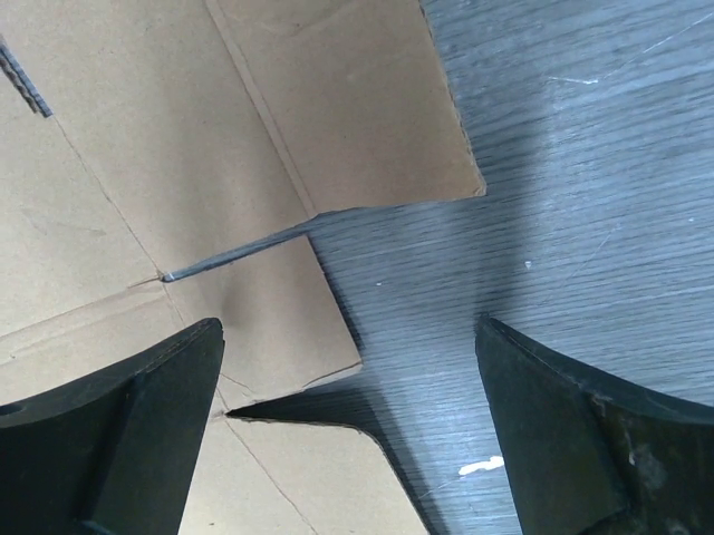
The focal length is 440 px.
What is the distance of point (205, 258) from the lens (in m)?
0.15

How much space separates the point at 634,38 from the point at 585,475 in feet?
0.34

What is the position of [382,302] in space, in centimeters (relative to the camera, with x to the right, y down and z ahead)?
(1.1, 1.0, 15.1)

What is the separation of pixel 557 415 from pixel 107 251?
150 millimetres

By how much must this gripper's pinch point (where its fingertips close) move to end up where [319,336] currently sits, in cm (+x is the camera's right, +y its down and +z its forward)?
(-0.9, 0.5, 1.2)

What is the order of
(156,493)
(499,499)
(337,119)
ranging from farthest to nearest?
(499,499) → (337,119) → (156,493)

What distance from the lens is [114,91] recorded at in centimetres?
12.9

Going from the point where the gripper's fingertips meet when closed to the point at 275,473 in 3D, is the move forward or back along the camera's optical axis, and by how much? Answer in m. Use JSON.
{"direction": "forward", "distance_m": 0.043}

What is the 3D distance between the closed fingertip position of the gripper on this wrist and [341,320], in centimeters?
0.7

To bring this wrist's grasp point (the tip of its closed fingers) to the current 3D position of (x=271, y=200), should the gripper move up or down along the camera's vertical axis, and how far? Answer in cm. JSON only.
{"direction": "up", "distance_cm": 4.1}

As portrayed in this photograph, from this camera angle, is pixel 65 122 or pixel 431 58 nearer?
pixel 431 58

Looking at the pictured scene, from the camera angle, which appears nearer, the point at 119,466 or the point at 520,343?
the point at 119,466

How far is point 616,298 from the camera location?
13.9 cm

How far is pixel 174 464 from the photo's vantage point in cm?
11.0

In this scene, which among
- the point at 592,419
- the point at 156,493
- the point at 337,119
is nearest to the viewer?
the point at 592,419

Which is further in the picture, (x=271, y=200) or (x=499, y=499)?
(x=499, y=499)

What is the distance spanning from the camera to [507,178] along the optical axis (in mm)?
126

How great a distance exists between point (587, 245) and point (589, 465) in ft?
0.25

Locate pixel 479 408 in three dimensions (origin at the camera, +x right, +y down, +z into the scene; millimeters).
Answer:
(49, 52, 168)

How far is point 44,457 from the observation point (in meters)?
0.06

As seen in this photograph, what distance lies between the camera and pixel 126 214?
0.485 feet

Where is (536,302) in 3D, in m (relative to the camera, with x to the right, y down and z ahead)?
(0.061, 0.010, 0.143)

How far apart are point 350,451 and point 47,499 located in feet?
0.43

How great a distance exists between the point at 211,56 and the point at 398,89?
0.05m

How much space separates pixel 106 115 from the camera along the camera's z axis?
0.436 feet

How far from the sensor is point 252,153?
0.435 ft

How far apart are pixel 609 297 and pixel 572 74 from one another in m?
0.07
